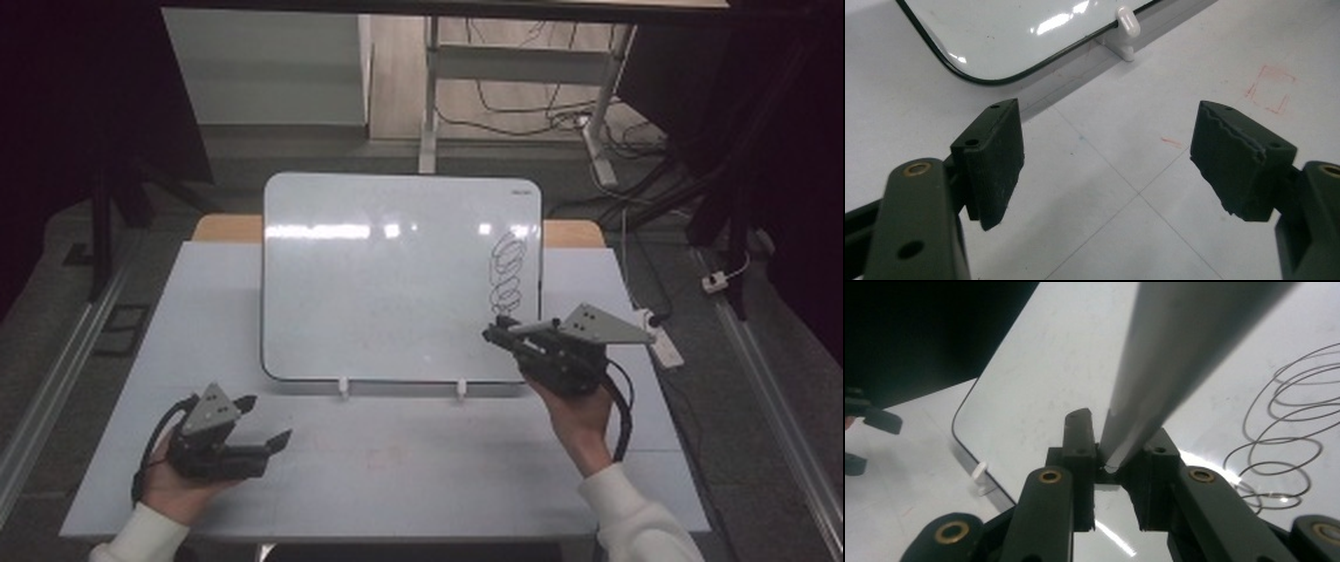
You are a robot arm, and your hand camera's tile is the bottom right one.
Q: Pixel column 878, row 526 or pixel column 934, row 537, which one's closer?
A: Pixel column 934, row 537
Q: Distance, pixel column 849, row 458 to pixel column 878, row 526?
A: About 7.6 centimetres
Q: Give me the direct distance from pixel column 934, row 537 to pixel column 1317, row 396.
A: About 20.5 centimetres
